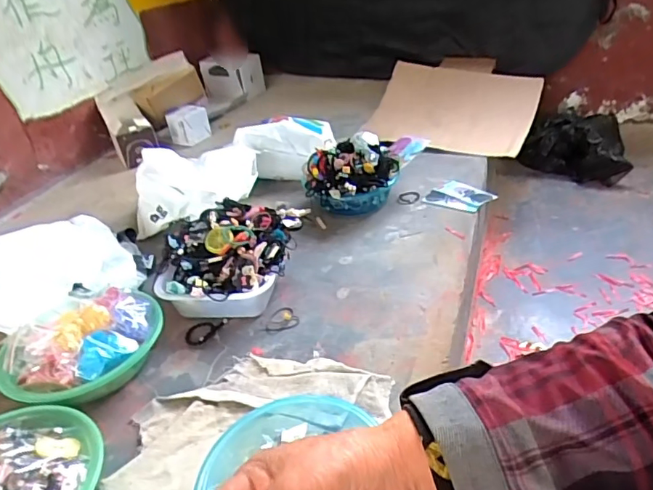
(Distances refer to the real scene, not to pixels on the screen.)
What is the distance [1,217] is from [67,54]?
1.916 feet

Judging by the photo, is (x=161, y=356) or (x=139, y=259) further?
(x=139, y=259)

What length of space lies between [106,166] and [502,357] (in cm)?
135.3

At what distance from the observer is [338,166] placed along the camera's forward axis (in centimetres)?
115.1

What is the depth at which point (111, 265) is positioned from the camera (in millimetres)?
1064

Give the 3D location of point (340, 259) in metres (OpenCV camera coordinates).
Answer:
(0.030, 0.029, 1.065)

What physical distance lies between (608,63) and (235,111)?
1401 mm

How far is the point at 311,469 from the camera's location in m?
0.275

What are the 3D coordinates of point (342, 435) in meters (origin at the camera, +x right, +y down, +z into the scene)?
(0.009, 0.109, 0.294)

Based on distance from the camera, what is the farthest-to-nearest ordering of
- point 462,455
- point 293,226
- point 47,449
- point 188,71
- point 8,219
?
1. point 188,71
2. point 8,219
3. point 293,226
4. point 47,449
5. point 462,455

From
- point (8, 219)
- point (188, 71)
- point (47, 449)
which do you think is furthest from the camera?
point (188, 71)

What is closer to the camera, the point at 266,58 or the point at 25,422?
the point at 25,422

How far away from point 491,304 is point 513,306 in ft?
0.163

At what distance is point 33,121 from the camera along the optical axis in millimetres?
1565

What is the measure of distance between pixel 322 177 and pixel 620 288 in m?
0.748

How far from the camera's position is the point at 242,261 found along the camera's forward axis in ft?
2.988

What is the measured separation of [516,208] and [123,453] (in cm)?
121.0

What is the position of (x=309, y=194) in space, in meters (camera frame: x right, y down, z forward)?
(-0.037, -0.114, 1.164)

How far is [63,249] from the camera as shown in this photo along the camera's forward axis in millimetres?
1069

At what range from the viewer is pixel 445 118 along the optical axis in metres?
1.782

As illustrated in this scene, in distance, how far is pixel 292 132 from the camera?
1.329 m

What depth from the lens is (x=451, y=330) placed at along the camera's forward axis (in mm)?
848

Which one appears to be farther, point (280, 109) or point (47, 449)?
point (280, 109)
